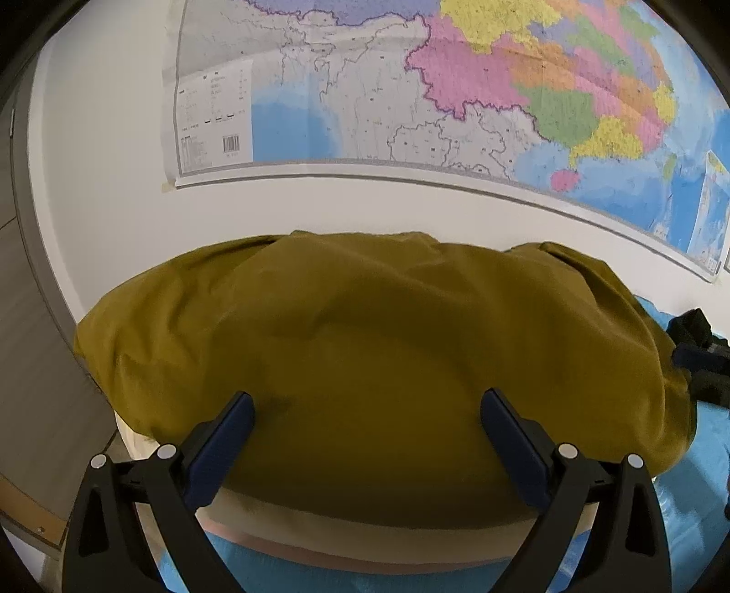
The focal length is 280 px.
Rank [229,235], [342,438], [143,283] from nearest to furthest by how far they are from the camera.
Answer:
[342,438] < [143,283] < [229,235]

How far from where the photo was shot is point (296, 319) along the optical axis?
0.518 feet

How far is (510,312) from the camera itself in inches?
5.88

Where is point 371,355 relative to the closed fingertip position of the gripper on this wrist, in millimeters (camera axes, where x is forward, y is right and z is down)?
(7, 3, -11)

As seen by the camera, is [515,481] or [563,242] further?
[563,242]

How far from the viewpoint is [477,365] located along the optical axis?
13.0cm

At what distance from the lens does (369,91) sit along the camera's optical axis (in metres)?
0.225

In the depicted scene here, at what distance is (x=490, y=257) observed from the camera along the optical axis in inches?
7.40

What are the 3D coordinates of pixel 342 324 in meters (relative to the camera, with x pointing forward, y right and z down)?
(0.153, -0.012, 0.009)

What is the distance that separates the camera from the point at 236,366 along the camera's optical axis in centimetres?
13.9

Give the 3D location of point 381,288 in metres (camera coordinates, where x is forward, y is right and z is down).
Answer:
(0.169, 0.010, -0.011)

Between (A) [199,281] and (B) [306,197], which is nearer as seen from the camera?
(A) [199,281]

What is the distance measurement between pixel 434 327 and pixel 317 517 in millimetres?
112

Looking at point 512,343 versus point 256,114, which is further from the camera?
point 256,114

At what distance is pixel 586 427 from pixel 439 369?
0.278 ft

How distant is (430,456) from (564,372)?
85 mm

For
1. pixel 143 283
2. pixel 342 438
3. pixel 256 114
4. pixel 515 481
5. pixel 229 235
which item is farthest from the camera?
pixel 229 235

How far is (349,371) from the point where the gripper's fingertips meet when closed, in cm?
0.9

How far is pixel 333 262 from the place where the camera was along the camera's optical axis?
0.195m

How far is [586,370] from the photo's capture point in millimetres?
114

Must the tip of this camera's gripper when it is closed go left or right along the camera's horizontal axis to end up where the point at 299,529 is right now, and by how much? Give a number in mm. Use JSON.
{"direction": "left", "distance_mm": 31}

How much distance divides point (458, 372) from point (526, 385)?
0.037 meters

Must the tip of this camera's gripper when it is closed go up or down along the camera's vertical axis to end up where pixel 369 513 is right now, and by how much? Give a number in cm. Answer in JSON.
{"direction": "down", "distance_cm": 5.1}

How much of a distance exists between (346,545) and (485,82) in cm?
37.1

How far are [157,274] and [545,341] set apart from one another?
260mm

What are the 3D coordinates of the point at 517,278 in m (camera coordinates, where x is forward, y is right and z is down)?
(0.166, 0.101, -0.019)

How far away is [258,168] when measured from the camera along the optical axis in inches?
11.70
